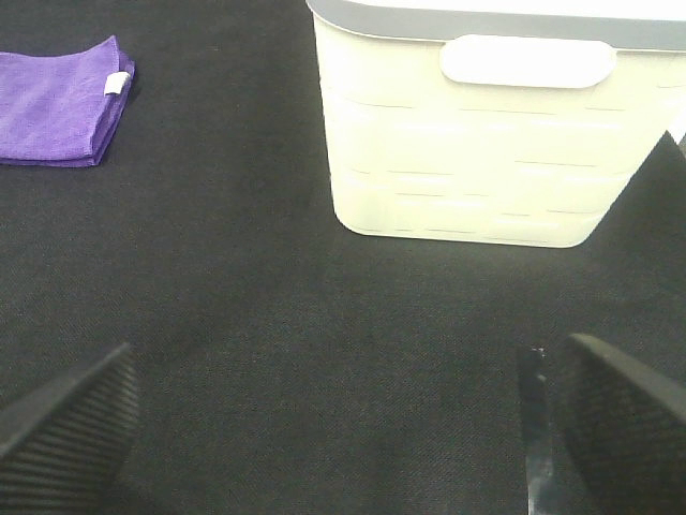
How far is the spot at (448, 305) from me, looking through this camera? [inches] It's roughly 16.5 in from the lens.
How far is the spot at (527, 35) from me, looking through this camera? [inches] It's roughly 11.3 in from the lens.
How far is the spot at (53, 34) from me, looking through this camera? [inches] It's roughly 24.7 in from the lens.
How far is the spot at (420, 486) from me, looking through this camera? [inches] It's roughly 13.2 in from the lens.
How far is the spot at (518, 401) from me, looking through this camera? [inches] It's roughly 14.6 in from the lens.
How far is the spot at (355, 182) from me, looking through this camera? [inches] It's roughly 15.7 in from the lens.
